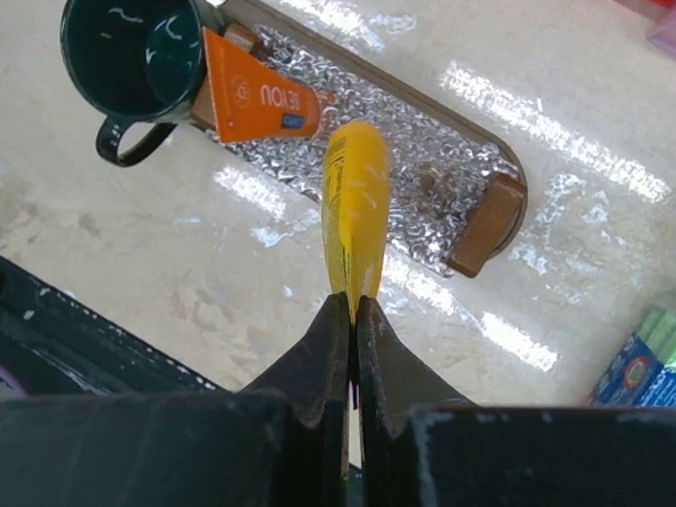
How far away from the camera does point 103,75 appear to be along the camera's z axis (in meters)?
0.329

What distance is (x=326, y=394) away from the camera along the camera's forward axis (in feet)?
0.263

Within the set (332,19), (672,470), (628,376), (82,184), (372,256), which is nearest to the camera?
(672,470)

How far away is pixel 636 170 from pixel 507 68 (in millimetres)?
115

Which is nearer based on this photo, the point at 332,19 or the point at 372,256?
the point at 372,256

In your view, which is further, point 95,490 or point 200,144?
point 200,144

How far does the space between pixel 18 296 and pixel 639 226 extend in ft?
1.712

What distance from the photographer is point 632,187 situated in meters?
0.357

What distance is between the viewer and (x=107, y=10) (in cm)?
32.1

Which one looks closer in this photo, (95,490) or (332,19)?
(95,490)

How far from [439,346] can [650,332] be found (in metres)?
0.149

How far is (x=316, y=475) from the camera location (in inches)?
2.00

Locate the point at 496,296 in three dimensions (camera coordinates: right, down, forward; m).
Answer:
(0.120, 0.033, 0.394)

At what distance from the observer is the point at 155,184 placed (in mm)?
435

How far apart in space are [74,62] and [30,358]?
0.995 ft

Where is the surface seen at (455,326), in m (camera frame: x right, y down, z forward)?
(0.091, 0.056, 0.405)

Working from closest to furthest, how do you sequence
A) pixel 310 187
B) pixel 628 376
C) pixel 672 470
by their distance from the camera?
pixel 672 470 → pixel 310 187 → pixel 628 376

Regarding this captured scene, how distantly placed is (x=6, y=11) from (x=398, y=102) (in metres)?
0.356

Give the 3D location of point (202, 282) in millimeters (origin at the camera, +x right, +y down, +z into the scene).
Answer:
(-113, 24, 445)

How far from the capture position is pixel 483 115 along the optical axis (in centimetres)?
36.9

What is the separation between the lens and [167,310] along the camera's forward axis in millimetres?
457

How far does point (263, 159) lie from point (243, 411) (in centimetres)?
29.1

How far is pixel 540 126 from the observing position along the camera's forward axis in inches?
14.27
